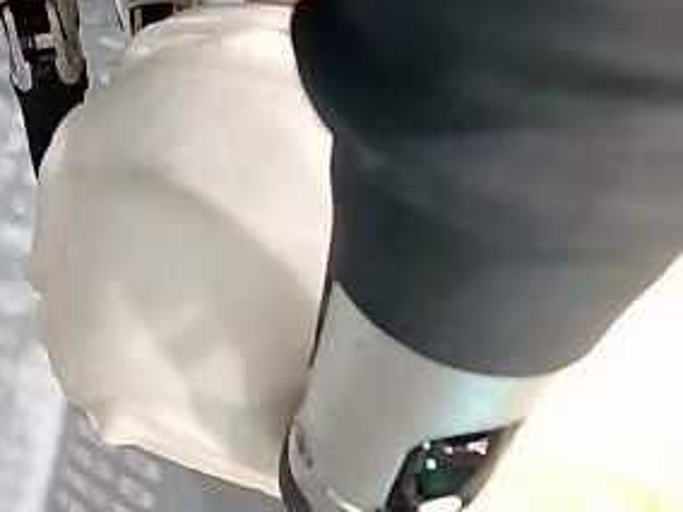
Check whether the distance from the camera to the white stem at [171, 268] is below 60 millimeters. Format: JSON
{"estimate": false}

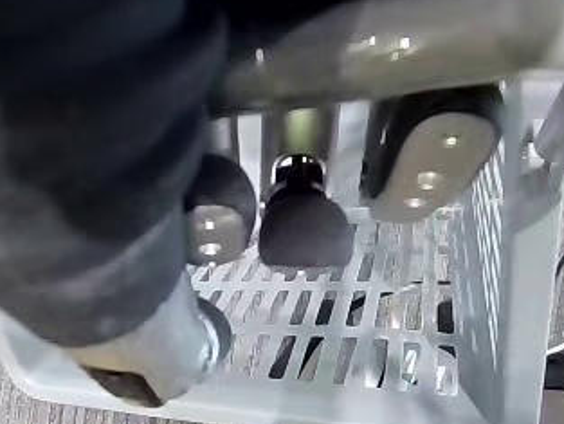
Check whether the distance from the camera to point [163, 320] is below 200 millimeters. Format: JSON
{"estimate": true}

